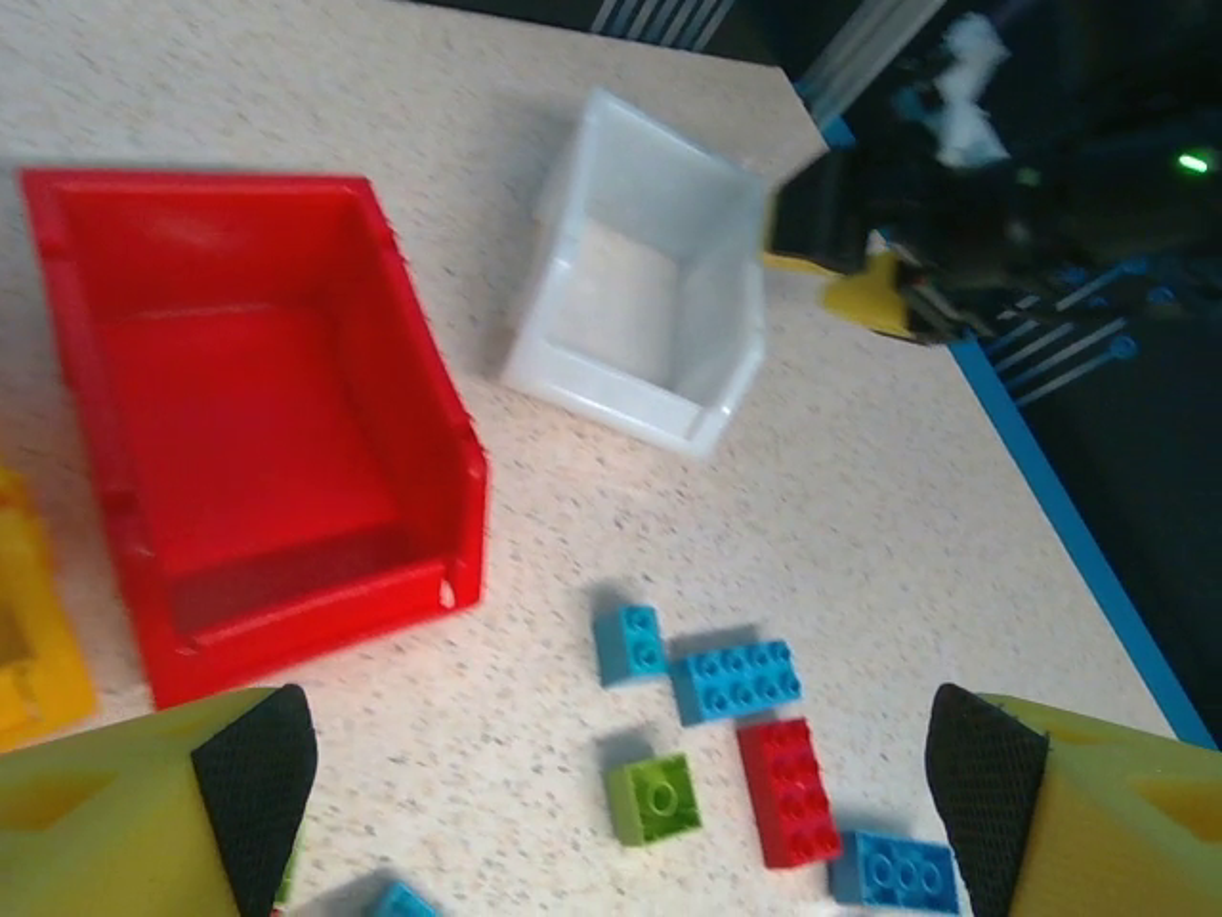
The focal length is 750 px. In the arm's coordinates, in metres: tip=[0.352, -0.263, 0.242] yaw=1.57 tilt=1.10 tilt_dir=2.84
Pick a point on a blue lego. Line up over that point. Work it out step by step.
Blue lego: at (736, 679)
Spot straight below the gripper: (305, 836)
Gap right in the image ≈ 0.182 m
Gap up in the image ≈ 0.075 m
Image right, in the arm's axes = (cos(yaw), sin(yaw)) = (cos(1.57), sin(1.57)) = (0.001, 1.000)
Image up, in the arm's axes = (-sin(yaw), cos(yaw)) = (-1.000, 0.001)
Move = gap right · image right + gap up · image up = 0.182 · (0.001, 1.000) + 0.075 · (-1.000, 0.001) = (-0.075, 0.182) m
Target = tip + move = (0.352, -0.263) + (-0.075, 0.182) = (0.277, -0.081) m
Length of the move = √((-0.075)² + 0.182²) = 0.197 m
Lined up before moving (within 0.02 m)? 0.197 ≥ 0.02, so no
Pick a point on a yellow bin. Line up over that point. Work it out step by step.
Yellow bin: at (23, 669)
Spot straight below the gripper: (305, 836)
Gap right in the image ≈ -0.094 m
Gap up in the image ≈ 0.036 m
Image right, in the arm's axes = (cos(yaw), sin(yaw)) = (cos(1.57), sin(1.57)) = (0.001, 1.000)
Image up, in the arm's axes = (-sin(yaw), cos(yaw)) = (-1.000, 0.001)
Move = gap right · image right + gap up · image up = -0.094 · (0.001, 1.000) + 0.036 · (-1.000, 0.001) = (-0.036, -0.094) m
Target = tip + move = (0.352, -0.263) + (-0.036, -0.094) = (0.316, -0.357) m
Length of the move = √((-0.036)² + (-0.094)²) = 0.101 m
Lined up before moving (within 0.02 m)? 0.101 ≥ 0.02, so no
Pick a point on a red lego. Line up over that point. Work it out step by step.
Red lego: at (789, 788)
Spot straight below the gripper: (305, 836)
Gap right in the image ≈ 0.210 m
Gap up in the image ≈ 0.028 m
Image right, in the arm's axes = (cos(yaw), sin(yaw)) = (cos(1.57), sin(1.57)) = (0.001, 1.000)
Image up, in the arm's axes = (-sin(yaw), cos(yaw)) = (-1.000, 0.001)
Move = gap right · image right + gap up · image up = 0.210 · (0.001, 1.000) + 0.028 · (-1.000, 0.001) = (-0.028, 0.210) m
Target = tip + move = (0.352, -0.263) + (-0.028, 0.210) = (0.324, -0.053) m
Length of the move = √((-0.028)² + 0.210²) = 0.212 m
Lined up before moving (within 0.02 m)? 0.212 ≥ 0.02, so no
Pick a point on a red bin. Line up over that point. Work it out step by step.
Red bin: at (440, 497)
Spot straight below the gripper: (305, 836)
Gap right in the image ≈ 0.018 m
Gap up in the image ≈ 0.119 m
Image right, in the arm's axes = (cos(yaw), sin(yaw)) = (cos(1.57), sin(1.57)) = (0.001, 1.000)
Image up, in the arm's axes = (-sin(yaw), cos(yaw)) = (-1.000, 0.001)
Move = gap right · image right + gap up · image up = 0.018 · (0.001, 1.000) + 0.119 · (-1.000, 0.001) = (-0.119, 0.018) m
Target = tip + move = (0.352, -0.263) + (-0.119, 0.018) = (0.233, -0.245) m
Length of the move = √((-0.119)² + 0.018²) = 0.120 m
Lined up before moving (within 0.02 m)? 0.120 ≥ 0.02, so no
